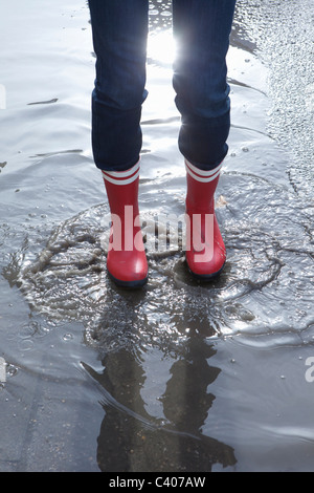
Q1. 1 m: is the red rubber boot at (125,229) farther than that from the camera? Reply YES or NO.
A1. YES

Q2. camera to the boot sole at (129,283) distance pls
(in meters)
A2. 2.20

Q3. The hem of jeans at (117,166) is how far from the camera (meters)?
A3. 2.13

